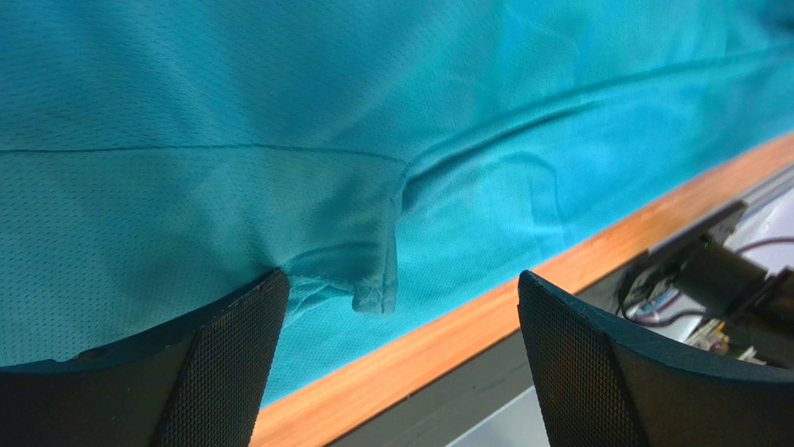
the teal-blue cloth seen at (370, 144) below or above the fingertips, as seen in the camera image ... Above.
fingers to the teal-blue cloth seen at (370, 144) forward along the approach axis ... 3 cm.
